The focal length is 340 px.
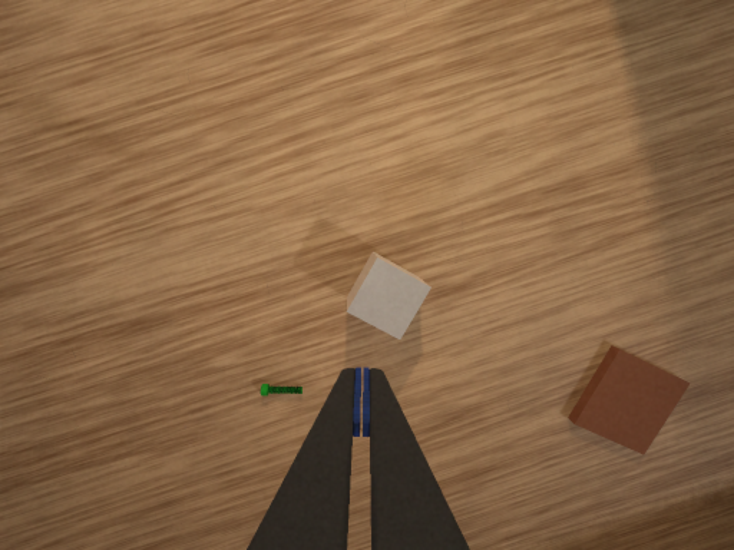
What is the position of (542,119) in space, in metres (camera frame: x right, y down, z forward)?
(0.134, -0.119, 0.259)

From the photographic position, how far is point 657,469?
1.042 ft

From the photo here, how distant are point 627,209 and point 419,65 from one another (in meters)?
0.201

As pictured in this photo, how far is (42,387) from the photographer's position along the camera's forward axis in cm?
27.1

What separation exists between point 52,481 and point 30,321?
14.0cm

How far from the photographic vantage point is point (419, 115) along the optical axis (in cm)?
25.4

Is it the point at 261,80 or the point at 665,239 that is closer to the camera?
the point at 261,80

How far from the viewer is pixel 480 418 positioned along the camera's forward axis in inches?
11.75

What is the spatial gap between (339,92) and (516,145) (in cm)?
14.0

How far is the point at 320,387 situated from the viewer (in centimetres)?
28.5

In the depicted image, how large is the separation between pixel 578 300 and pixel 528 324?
46 mm

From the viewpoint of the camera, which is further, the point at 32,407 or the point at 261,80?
the point at 32,407

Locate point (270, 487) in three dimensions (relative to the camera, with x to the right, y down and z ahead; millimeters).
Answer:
(-85, 186, 298)

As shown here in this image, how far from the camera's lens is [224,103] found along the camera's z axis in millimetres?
245

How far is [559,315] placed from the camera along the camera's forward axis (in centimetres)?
28.7

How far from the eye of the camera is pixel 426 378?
0.289 metres

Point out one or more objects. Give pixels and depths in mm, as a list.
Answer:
- tile [628, 400]: 293 mm
- bolt [280, 390]: 276 mm
- cube [386, 295]: 231 mm

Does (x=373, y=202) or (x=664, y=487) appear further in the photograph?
(x=664, y=487)
